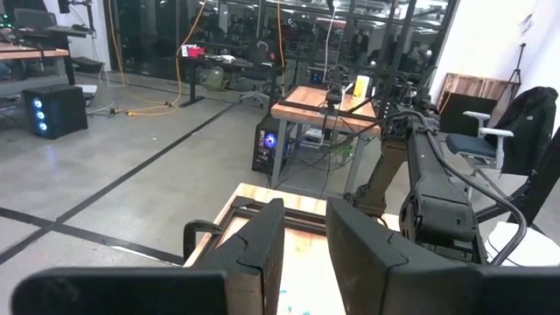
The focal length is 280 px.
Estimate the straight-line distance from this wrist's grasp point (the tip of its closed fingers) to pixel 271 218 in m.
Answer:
0.028

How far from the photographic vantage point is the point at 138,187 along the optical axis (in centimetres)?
239.0

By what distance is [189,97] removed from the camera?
16.270 ft

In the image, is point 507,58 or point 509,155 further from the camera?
point 507,58

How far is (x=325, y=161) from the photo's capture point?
312.9 cm

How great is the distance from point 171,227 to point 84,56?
3986 mm

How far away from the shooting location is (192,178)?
262.9cm

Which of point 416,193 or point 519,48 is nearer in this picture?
point 416,193

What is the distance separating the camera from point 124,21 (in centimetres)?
472.1

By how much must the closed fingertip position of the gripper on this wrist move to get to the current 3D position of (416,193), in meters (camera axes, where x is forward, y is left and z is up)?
(0.231, -0.153, -0.022)

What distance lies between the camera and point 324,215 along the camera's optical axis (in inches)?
34.66

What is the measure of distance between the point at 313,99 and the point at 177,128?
2092 millimetres

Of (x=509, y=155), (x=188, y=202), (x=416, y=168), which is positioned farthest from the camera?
(x=509, y=155)

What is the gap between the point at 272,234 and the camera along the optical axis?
0.242 feet

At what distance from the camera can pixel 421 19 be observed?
4.482m

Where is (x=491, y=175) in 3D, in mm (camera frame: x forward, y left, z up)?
(3071, -2293, -167)

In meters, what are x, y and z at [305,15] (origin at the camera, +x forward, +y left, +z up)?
(4.424, -0.375, 2.272)

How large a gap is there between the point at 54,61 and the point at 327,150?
3195mm

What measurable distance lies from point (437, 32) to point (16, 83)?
5.574 metres

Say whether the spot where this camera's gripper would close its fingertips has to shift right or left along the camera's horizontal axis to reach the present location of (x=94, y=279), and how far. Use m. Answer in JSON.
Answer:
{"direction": "left", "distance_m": 0.033}

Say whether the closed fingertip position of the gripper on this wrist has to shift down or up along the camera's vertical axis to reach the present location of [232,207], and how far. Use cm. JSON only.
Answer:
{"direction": "down", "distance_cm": 12.3}

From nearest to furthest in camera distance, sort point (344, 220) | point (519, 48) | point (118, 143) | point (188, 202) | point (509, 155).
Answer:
1. point (344, 220)
2. point (188, 202)
3. point (509, 155)
4. point (118, 143)
5. point (519, 48)

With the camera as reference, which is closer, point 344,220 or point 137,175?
point 344,220

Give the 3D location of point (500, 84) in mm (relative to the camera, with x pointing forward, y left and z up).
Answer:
(4526, -3523, 1223)

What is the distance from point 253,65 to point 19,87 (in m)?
2.877

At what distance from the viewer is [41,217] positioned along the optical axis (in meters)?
1.928

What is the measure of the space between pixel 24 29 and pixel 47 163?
179.8 centimetres
